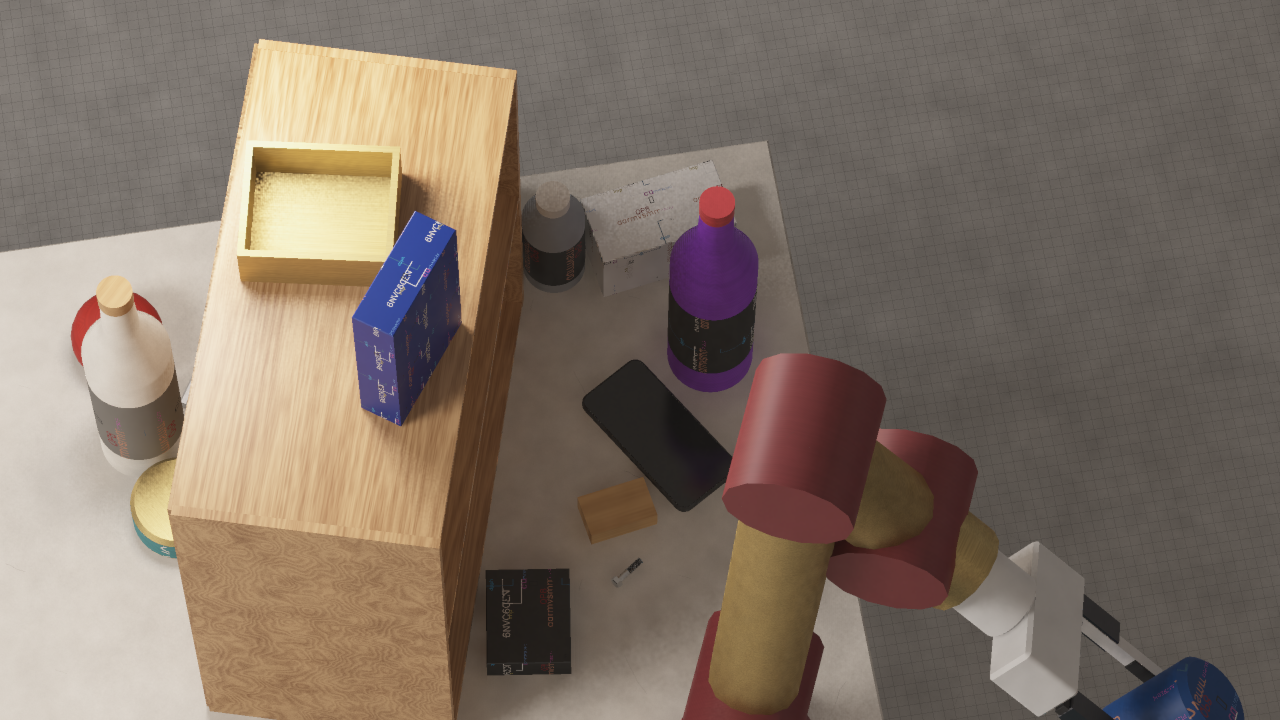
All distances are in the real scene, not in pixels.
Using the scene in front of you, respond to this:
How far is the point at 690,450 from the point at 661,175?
0.813 ft

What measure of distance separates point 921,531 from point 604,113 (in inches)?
68.90

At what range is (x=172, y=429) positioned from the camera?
434.0 centimetres

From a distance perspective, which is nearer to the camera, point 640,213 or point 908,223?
point 640,213

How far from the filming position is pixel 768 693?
401.9 cm

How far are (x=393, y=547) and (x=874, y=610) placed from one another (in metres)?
1.399

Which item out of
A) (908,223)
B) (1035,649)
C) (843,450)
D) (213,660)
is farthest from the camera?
(908,223)

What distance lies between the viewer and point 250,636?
4.130 m

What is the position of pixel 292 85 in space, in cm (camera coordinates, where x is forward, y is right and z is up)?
(407.1, -28.2, 22.3)

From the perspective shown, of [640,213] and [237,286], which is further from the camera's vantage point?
[640,213]

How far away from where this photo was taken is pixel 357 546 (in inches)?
154.32

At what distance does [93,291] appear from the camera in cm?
447.1

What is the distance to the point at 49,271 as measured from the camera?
4.479 m

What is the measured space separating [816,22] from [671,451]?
1.223 meters

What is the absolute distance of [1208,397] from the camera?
17.521ft

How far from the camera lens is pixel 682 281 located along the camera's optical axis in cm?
426.6

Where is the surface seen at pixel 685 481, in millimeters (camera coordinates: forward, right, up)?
(4390, 40, -106)
